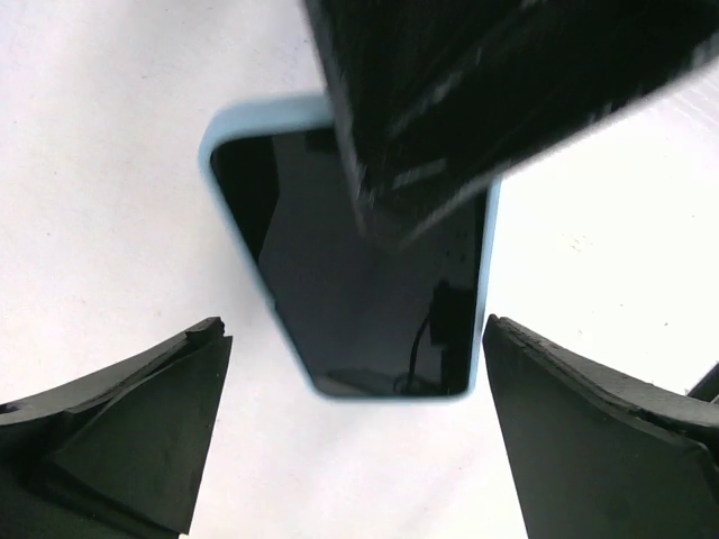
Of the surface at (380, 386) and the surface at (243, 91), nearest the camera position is the surface at (380, 386).
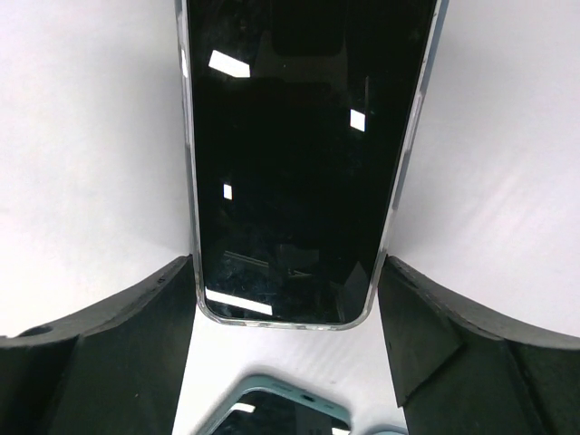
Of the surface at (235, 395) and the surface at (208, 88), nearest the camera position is the surface at (208, 88).
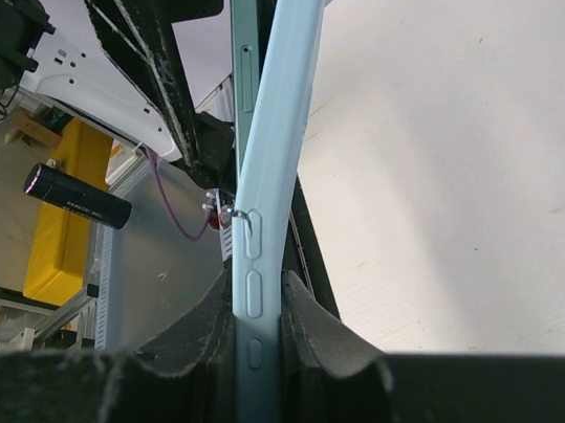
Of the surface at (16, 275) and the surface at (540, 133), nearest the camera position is the surface at (540, 133).
